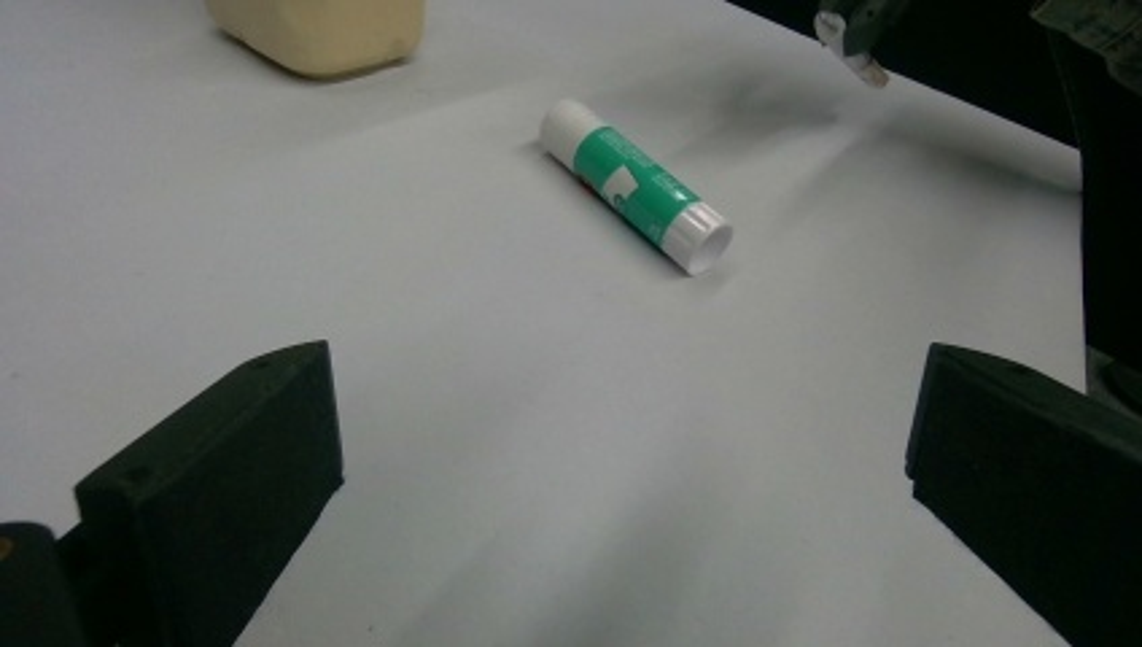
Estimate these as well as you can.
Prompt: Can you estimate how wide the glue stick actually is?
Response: 2.6 cm

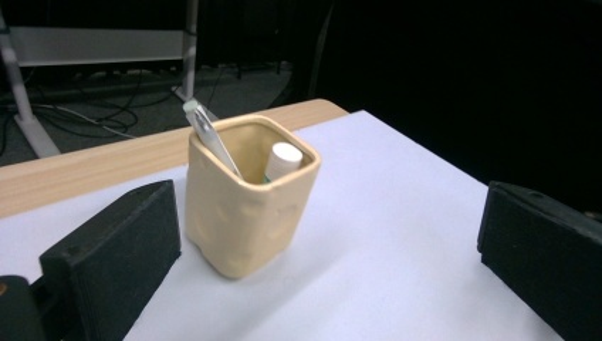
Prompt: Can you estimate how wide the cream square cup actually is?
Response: 9.9 cm

